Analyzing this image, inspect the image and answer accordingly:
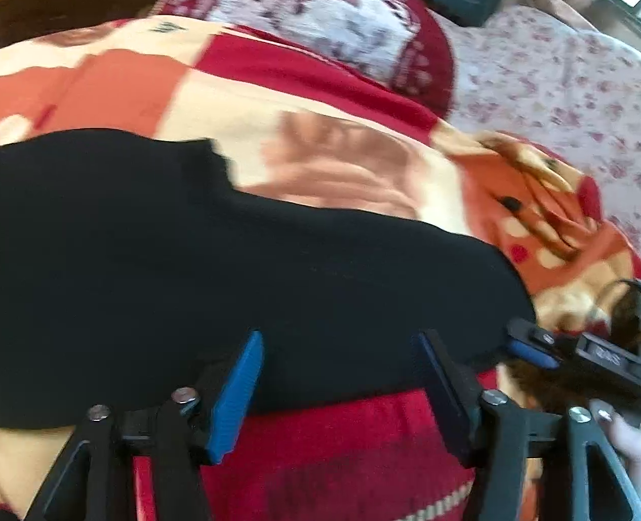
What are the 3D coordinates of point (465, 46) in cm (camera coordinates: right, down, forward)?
(33.3, -50.6, 54.8)

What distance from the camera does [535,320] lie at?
26.1 cm

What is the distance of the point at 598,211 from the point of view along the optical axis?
307 mm

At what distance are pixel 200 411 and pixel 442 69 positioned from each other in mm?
589

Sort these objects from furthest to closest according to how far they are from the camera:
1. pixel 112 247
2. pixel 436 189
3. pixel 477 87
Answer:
pixel 477 87 → pixel 436 189 → pixel 112 247

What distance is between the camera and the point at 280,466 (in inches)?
5.34

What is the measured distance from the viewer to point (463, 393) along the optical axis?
0.255 feet

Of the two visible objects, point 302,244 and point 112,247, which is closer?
point 112,247

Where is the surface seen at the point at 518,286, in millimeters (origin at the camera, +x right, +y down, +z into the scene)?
(191, 25, 258)

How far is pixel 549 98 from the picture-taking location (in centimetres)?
43.3

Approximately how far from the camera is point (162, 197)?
146 millimetres

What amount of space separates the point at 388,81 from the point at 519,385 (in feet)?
1.530

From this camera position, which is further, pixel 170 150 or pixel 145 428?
pixel 170 150

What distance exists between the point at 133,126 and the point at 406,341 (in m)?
0.229

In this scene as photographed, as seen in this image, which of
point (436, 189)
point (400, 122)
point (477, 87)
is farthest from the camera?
point (477, 87)

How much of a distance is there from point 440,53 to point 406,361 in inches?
20.89

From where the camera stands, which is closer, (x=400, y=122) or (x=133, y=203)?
(x=133, y=203)

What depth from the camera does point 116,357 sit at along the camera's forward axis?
0.111 m

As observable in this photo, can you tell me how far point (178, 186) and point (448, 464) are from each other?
252 mm

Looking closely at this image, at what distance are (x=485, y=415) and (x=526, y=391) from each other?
27.5cm

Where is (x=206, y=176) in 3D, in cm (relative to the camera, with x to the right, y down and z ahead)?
(-6.6, -4.8, 16.7)

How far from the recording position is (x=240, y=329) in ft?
0.469

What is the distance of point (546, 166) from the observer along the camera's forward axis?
34.6 cm
